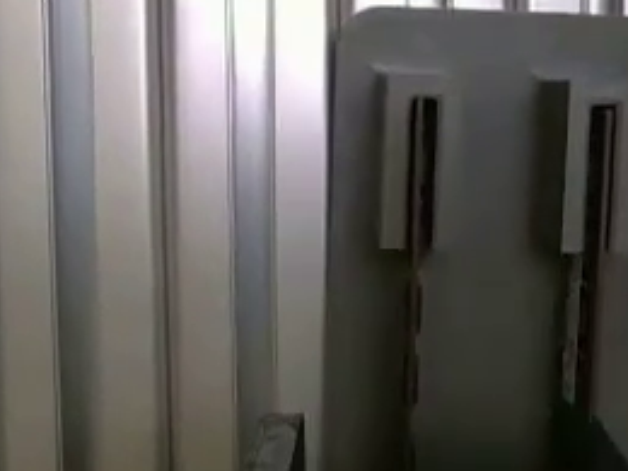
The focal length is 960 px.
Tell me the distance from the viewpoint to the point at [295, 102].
Roughly 0.213m.
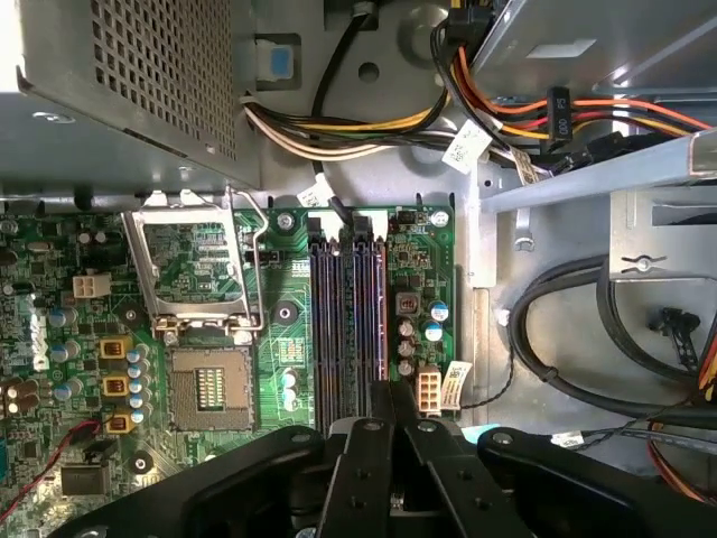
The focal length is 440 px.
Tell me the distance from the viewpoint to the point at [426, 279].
Roughly 0.209m.
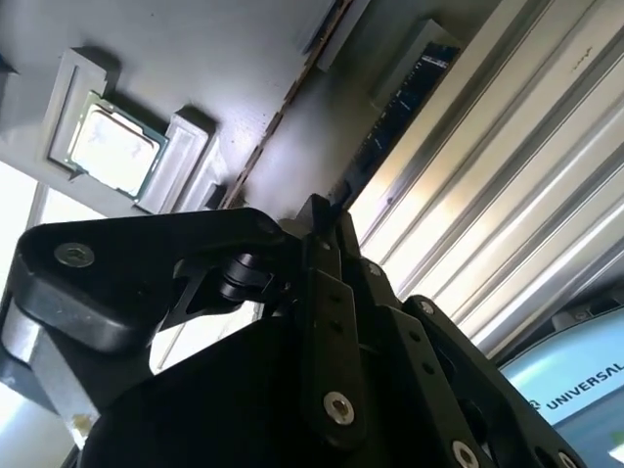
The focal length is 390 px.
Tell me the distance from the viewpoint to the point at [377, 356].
Roughly 0.089m.
